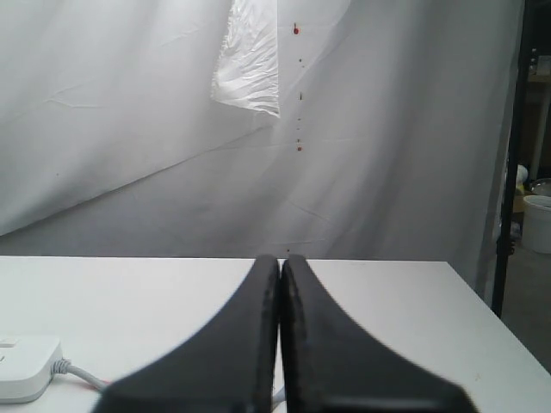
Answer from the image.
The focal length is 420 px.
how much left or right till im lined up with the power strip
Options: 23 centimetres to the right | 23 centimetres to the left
23 centimetres to the left
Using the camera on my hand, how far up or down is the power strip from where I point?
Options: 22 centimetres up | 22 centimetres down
22 centimetres down
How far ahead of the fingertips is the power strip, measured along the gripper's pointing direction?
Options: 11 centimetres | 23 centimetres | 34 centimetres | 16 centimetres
23 centimetres
